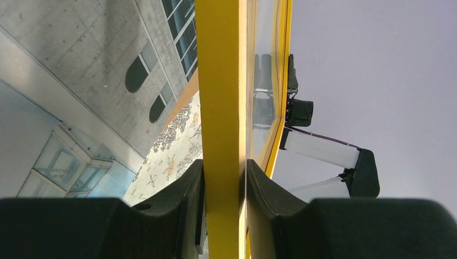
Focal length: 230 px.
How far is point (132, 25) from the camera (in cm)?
11.7
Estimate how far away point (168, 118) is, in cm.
18.9
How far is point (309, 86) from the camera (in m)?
0.779
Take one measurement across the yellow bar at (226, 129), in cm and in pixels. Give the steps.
Actual size ≈ 1.9 cm
Edges: (202, 129), (245, 129)
Size in the image = 245 - 202 = 43 px
